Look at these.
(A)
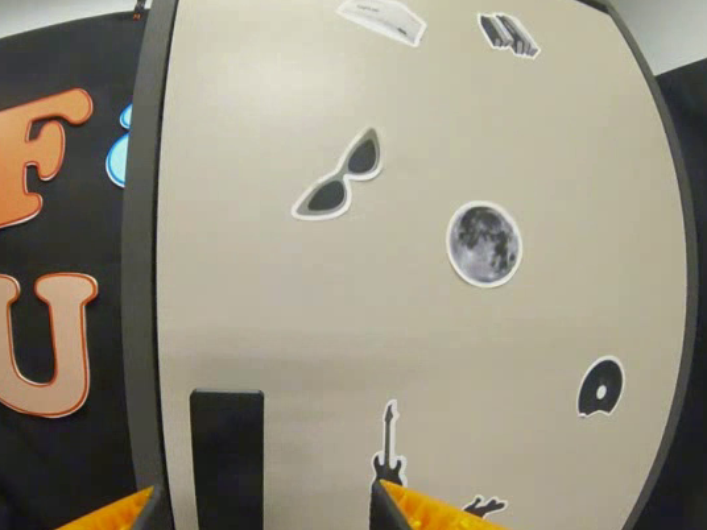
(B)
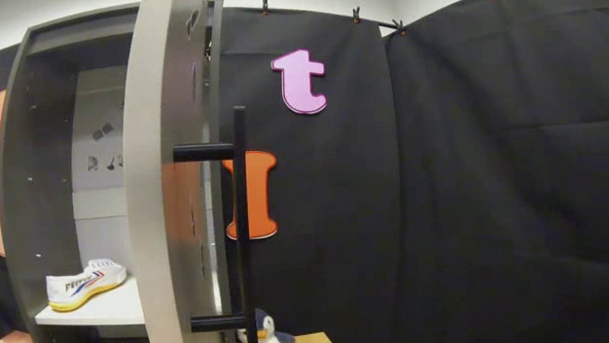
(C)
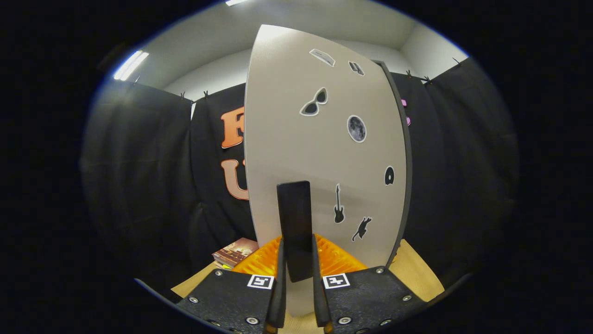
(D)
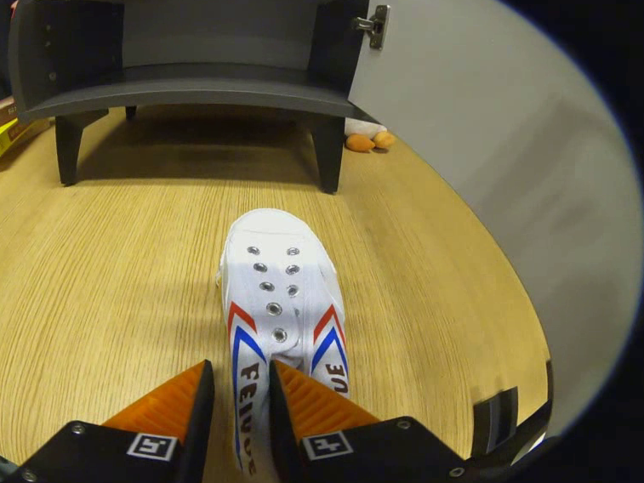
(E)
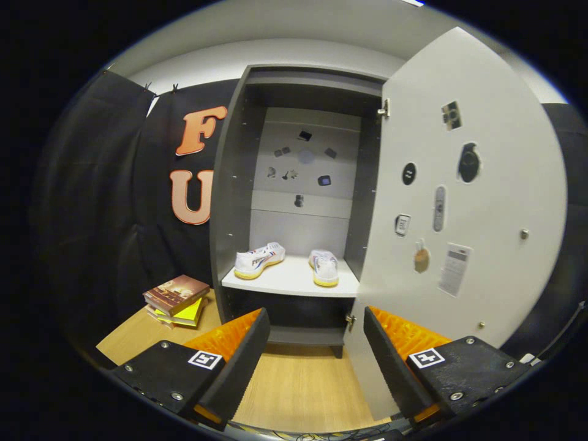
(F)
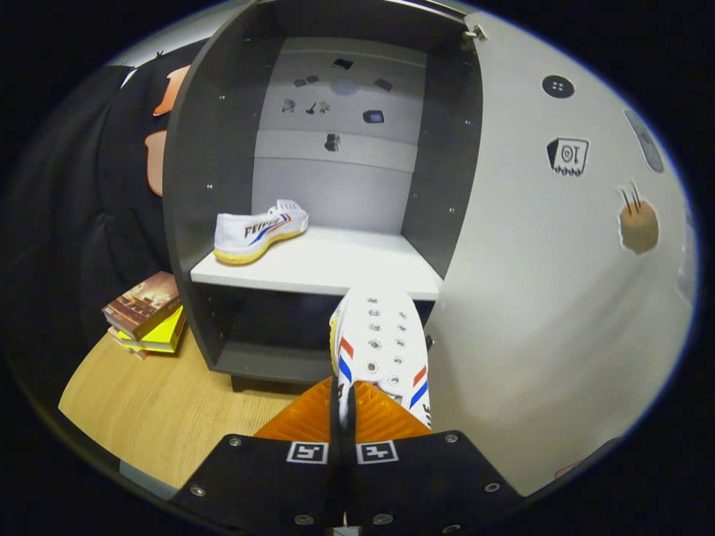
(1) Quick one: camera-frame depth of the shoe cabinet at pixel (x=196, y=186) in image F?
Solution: approximately 9.0 in
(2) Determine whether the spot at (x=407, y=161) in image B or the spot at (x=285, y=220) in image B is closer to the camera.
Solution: the spot at (x=285, y=220) in image B
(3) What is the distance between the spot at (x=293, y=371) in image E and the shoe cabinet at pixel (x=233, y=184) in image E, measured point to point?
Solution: approximately 23.6 in
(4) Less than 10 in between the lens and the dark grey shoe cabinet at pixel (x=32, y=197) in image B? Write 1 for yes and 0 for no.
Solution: 0
